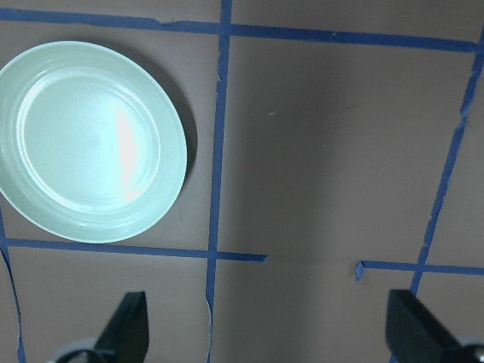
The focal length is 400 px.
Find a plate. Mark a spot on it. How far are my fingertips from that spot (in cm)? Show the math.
Where the fingertips would meet: pixel (265, 300), depth ~ 15.9 cm
Plate: pixel (83, 136), depth ~ 39.6 cm
Ahead = object depth - fingertip depth = 39.6 - 15.9 = 23.7 cm
Right of the fingertips ~ -16.4 cm
Down from the fingertips ~ -10.6 cm
Distance = sqrt(ahead**2 + right**2 + down**2) = sqrt(23.7**2 + (-16.4)**2 + (-10.6)**2) = 30.7 cm
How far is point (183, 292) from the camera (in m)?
0.47
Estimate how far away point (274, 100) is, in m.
0.39
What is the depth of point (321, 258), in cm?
45.4
